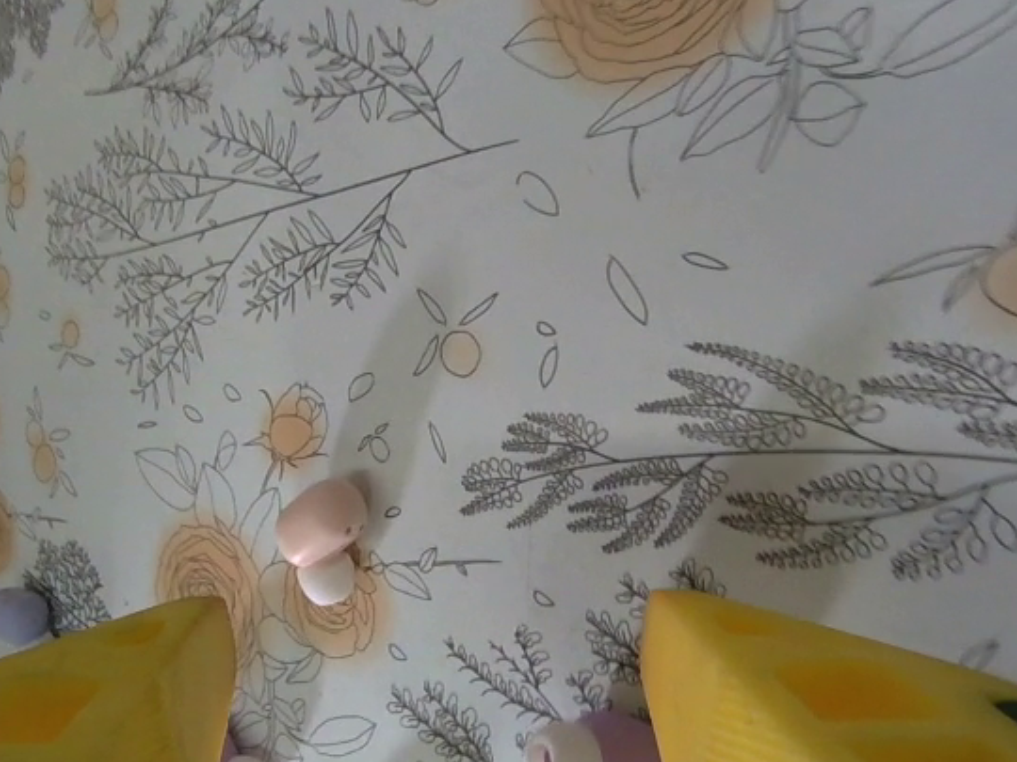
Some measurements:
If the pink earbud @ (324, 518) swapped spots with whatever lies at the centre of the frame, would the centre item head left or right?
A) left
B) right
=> A
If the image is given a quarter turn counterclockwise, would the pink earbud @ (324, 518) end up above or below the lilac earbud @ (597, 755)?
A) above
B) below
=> B
